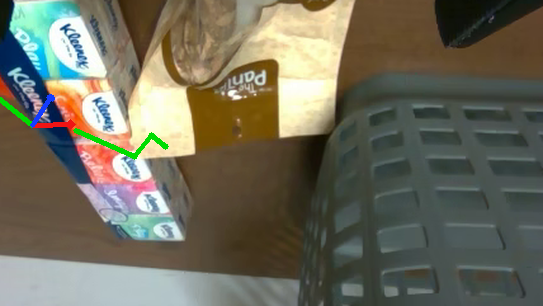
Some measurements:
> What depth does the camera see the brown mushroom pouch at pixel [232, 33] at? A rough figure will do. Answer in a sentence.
The brown mushroom pouch at pixel [232, 33] sits 10 inches from the camera.
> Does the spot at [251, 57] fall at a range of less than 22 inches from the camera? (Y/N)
Y
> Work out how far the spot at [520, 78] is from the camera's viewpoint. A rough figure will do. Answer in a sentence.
The spot at [520, 78] has a depth from the camera of 12 inches.
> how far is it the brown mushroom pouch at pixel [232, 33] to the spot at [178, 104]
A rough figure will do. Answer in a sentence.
The straight-line distance between the brown mushroom pouch at pixel [232, 33] and the spot at [178, 104] is 3 inches.
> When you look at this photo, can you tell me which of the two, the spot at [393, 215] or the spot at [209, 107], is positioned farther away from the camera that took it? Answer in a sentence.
As for the spot at [393, 215] and the spot at [209, 107], the farther away is the spot at [209, 107].
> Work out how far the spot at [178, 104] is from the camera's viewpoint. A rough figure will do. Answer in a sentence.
The spot at [178, 104] sits 11 inches from the camera.
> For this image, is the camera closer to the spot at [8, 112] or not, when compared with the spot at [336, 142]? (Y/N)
N
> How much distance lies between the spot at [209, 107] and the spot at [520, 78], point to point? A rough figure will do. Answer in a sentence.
The real-world distance between the spot at [209, 107] and the spot at [520, 78] is approximately 9 inches.
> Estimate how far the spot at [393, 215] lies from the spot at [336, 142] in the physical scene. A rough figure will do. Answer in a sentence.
The 3D distance between the spot at [336, 142] and the spot at [393, 215] comes to 3 inches.
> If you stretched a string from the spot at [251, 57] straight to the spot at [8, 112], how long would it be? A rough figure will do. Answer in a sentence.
Taking depth into account, the spot at [251, 57] and the spot at [8, 112] are 9 inches apart.
